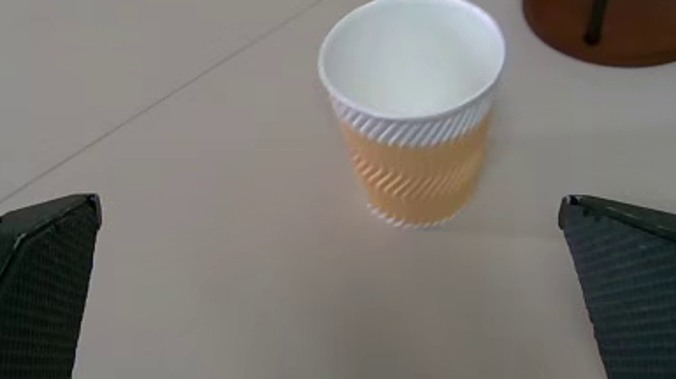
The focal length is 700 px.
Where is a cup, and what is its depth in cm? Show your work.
Pixel: (408, 65)
Endpoints: (327, 90), (489, 123)
Span in pixels = √((489 - 327)² + (123 - 90)²) = 165 px
Actual span ≈ 6.6 cm
Distance from the camera = focal length · actual span / span in pixels = 700 · 6.6 / 165 = 28.0 cm
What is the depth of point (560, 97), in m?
0.349
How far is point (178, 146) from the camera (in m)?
0.392
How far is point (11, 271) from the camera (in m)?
0.071
